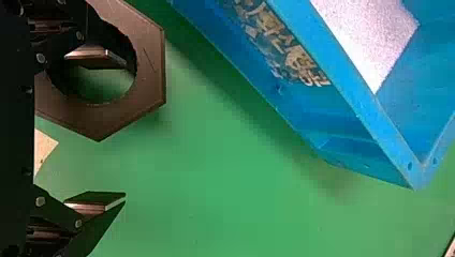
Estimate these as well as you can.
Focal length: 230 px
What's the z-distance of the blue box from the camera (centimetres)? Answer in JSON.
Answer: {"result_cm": 26.8}
